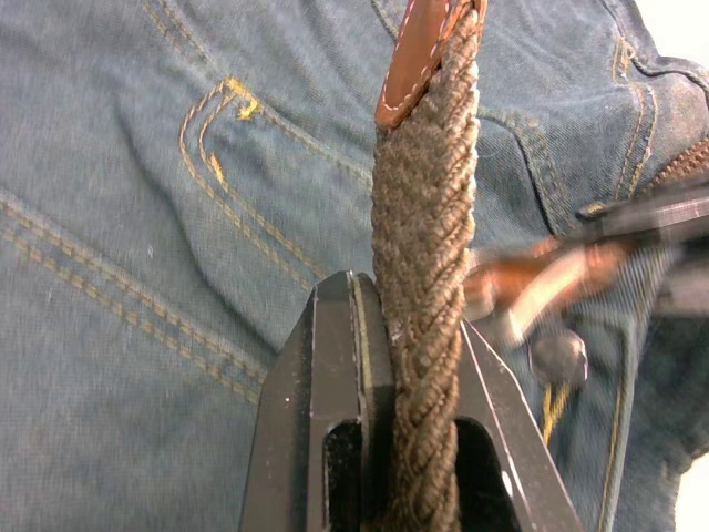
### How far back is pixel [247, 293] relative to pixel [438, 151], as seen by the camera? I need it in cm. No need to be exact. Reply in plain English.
11 centimeters farther.

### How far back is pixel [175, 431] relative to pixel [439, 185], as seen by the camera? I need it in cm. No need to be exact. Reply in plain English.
9 centimeters farther.

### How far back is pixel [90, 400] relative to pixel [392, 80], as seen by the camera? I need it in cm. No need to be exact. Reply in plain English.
7 centimeters farther.

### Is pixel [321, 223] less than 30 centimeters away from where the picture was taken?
yes

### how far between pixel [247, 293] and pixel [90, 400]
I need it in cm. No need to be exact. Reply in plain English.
Somewhere around 7 centimeters.

